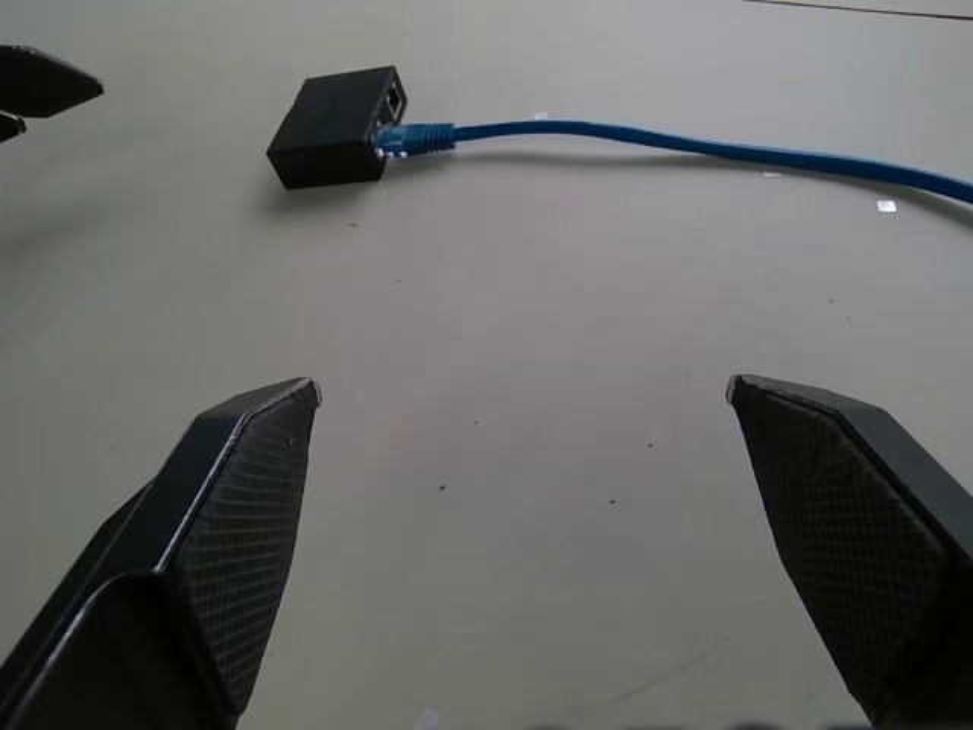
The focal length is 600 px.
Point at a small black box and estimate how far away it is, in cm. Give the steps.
Location: (323, 145)
Endpoints: (278, 134), (400, 121)
Size in pixels = √((400 − 278)² + (134 − 121)²) = 123 px
Real size ≈ 5.1 cm
Distance from the camera = focal length × real size / size in pixels = 600 × 5.1 / 123 = 24.9 cm
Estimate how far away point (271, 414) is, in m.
0.08
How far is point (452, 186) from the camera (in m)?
0.22
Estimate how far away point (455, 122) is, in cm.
24.8
